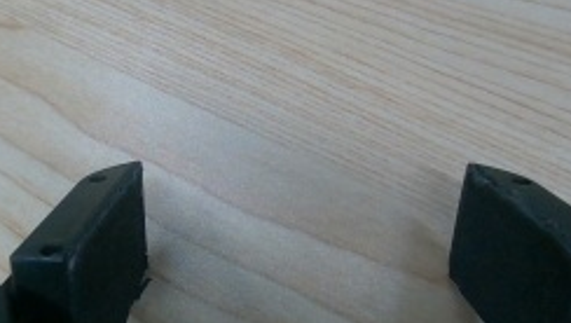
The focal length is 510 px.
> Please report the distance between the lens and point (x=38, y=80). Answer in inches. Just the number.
5.1
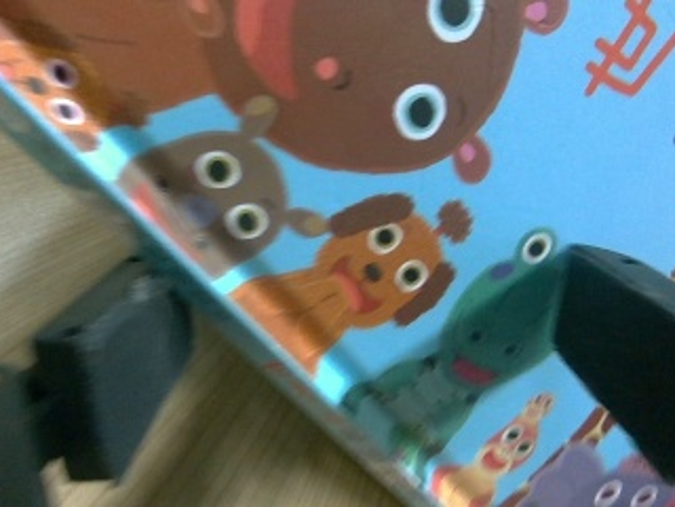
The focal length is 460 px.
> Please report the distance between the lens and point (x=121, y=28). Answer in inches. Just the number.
3.2
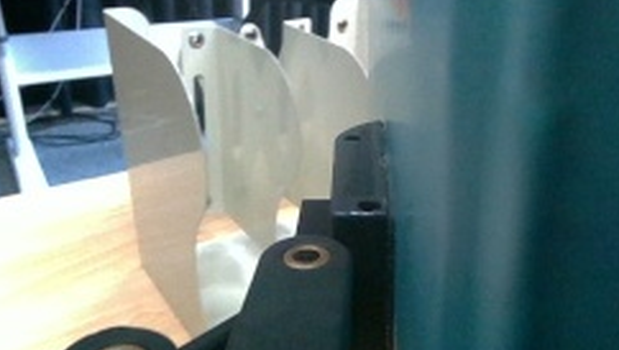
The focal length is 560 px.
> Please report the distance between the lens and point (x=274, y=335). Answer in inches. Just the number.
2.6
